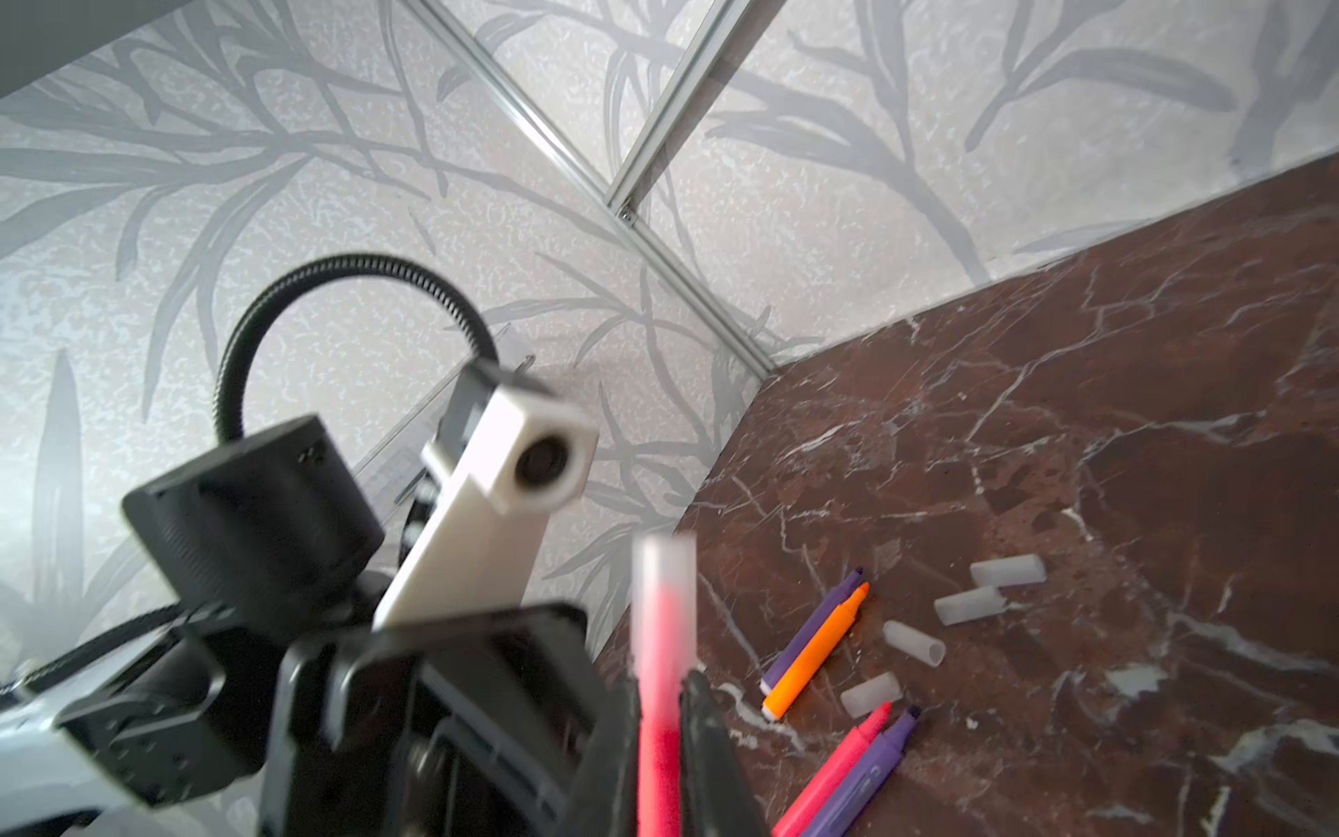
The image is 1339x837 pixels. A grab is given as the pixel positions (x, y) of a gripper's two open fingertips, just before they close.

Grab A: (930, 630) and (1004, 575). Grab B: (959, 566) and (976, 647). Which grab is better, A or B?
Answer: B

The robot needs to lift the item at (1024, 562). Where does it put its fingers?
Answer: [[964, 579], [1020, 609]]

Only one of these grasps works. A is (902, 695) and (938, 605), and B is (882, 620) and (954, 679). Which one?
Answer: B

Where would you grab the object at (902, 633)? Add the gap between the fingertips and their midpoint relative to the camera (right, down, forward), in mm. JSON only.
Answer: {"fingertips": [[871, 632], [969, 665]], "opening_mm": 72, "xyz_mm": [177, 141, 316]}

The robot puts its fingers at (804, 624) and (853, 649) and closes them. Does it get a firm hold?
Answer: Yes

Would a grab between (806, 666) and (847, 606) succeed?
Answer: No

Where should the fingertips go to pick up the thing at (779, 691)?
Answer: [[789, 635], [838, 680]]

